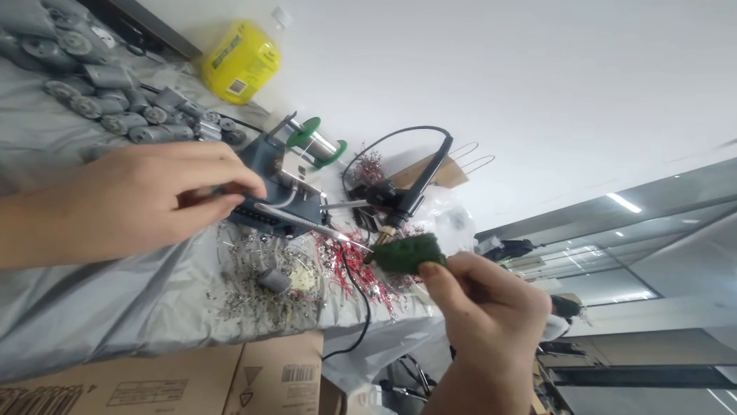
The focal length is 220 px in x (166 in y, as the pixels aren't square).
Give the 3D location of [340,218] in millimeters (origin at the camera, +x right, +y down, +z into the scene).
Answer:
(-64, 32, 486)

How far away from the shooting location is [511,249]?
1.832 metres

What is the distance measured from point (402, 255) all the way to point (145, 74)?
1.441 feet

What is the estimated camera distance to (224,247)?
0.700 feet

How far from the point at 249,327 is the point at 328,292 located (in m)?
0.126

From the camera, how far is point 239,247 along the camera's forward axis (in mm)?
229

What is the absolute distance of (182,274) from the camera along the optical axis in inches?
6.51

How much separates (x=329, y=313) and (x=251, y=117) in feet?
1.628

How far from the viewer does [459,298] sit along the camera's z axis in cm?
16.6

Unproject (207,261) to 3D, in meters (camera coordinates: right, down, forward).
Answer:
(-0.157, 0.070, 0.189)

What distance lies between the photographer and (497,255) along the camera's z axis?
187.0 cm

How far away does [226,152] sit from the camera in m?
0.147

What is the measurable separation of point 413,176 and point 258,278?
646 millimetres

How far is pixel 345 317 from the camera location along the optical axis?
0.297 metres

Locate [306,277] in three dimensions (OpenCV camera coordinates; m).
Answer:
(-0.084, 0.127, 0.287)

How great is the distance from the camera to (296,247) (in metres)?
0.298

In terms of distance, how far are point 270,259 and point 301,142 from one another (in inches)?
8.88
